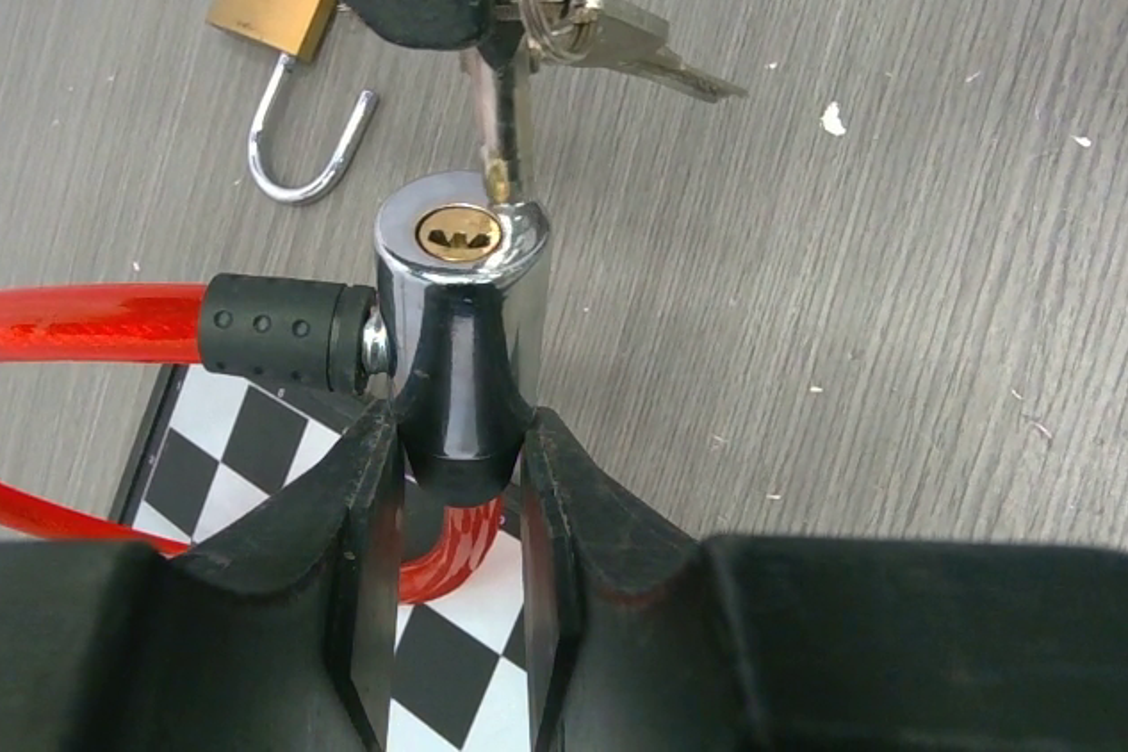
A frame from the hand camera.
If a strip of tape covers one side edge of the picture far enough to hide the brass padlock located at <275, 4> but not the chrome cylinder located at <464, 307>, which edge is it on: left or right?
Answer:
left
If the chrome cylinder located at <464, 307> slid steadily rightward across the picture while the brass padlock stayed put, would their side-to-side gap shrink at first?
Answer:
no
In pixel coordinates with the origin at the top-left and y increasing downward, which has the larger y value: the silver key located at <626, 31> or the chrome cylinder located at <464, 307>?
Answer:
the chrome cylinder
